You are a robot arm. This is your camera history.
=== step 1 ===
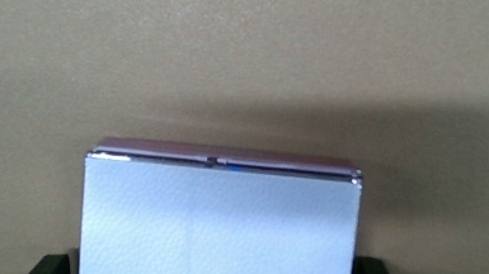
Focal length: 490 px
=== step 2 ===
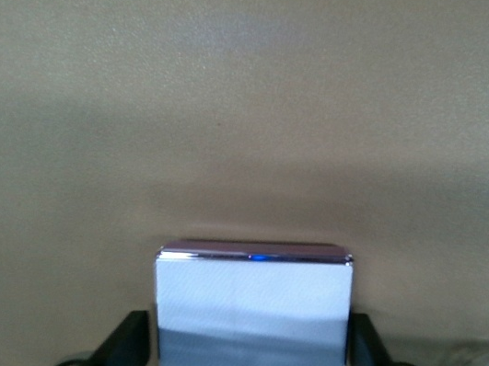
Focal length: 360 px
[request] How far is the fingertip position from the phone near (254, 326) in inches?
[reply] 1.1
